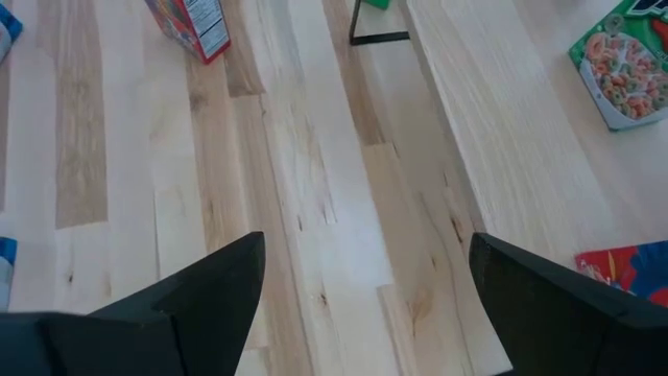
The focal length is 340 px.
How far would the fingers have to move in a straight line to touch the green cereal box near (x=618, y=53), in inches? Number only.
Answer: 9.4
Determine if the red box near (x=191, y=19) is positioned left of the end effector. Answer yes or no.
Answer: yes
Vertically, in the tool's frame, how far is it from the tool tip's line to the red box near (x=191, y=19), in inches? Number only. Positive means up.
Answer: 3.8
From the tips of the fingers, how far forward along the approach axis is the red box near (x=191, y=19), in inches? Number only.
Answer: 10.5
